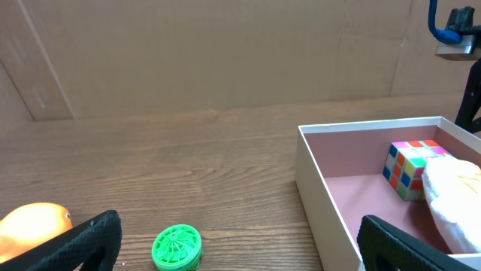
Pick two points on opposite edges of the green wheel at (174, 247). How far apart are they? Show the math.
True size: about 5.2 cm
Endpoints: (152, 247), (201, 247)
Apparent size = 201 - 152 = 49 px
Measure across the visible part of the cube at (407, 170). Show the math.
True size: about 7.9 cm
Endpoints: (396, 190), (426, 140)
Apparent size = sqrt((426 - 396)^2 + (190 - 140)^2) = 58 px
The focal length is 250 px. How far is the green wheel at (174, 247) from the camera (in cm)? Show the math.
Depth = focal length * true size / apparent size = 250 * 5.2 / 49 = 26.5 cm
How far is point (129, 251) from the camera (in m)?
0.277
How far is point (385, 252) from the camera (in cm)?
7.8
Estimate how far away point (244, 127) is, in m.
0.516
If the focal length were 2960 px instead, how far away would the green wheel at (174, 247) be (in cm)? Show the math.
Depth = focal length * true size / apparent size = 2960 * 5.2 / 49 = 314.1 cm
